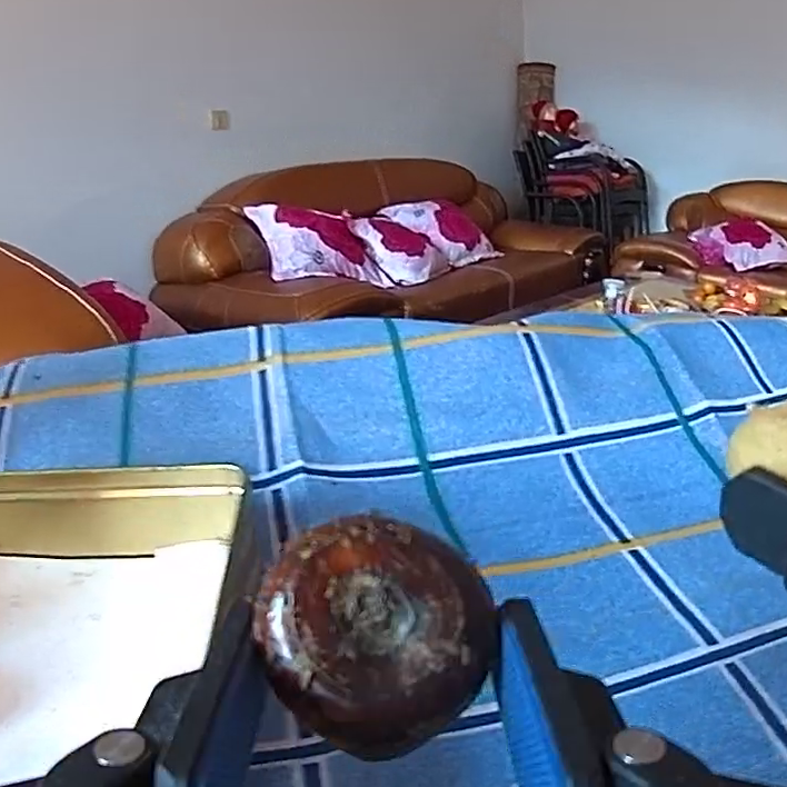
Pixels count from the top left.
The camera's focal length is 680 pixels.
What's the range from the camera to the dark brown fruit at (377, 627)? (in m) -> around 0.103 m
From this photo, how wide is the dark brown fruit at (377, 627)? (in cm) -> around 3.9 cm
